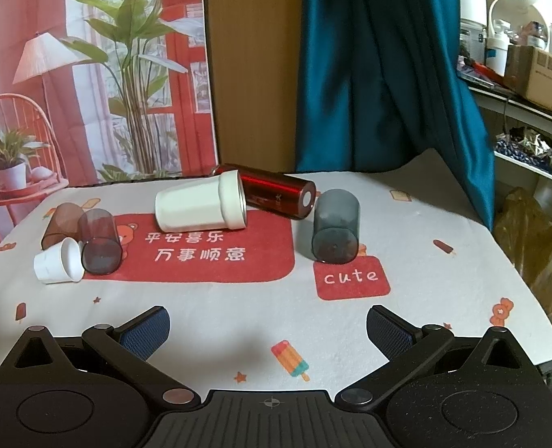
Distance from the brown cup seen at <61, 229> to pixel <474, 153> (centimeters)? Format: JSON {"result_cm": 67.5}
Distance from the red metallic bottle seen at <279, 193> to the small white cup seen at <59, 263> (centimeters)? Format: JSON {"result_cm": 35.0}
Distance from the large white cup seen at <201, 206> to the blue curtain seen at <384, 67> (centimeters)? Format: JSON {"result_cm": 39.6}
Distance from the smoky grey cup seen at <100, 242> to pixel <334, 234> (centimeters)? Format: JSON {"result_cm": 31.2}
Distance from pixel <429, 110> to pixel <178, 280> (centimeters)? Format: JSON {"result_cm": 48.6}
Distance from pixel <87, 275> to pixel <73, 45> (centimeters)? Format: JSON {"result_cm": 66.3}
